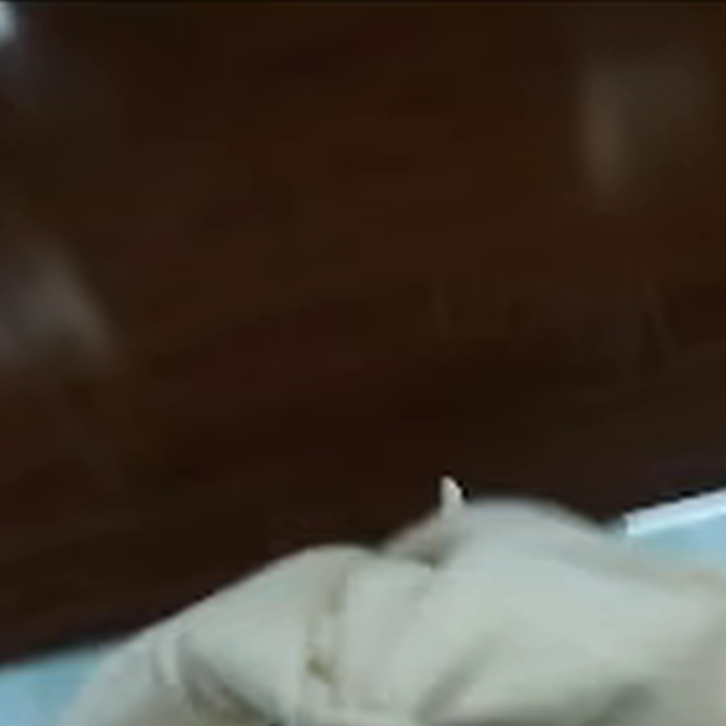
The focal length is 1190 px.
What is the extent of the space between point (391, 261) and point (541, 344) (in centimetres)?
10.3

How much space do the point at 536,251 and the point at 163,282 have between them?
0.708ft

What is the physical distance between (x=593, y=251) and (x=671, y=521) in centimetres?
15.5

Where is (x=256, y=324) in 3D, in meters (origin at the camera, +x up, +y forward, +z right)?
(0.021, 0.660, -0.058)

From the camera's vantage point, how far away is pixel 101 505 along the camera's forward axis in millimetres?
623

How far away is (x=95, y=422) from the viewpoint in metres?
0.652

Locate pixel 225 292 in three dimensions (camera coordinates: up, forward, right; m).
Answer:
(0.039, 0.679, -0.078)

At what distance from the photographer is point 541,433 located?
579 millimetres

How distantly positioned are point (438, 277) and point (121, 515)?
0.210 m

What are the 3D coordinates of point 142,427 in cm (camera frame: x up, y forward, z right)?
(-3.5, 64.2, -11.9)

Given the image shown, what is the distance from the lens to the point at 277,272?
2.222 feet

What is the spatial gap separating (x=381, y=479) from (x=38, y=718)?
8.07 inches

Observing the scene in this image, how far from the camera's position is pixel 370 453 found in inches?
23.50

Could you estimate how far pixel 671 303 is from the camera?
0.595 m

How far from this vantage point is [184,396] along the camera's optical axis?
646 mm

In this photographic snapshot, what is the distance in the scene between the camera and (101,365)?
2.208 feet

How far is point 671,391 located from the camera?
0.572 meters

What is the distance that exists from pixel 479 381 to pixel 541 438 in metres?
0.046
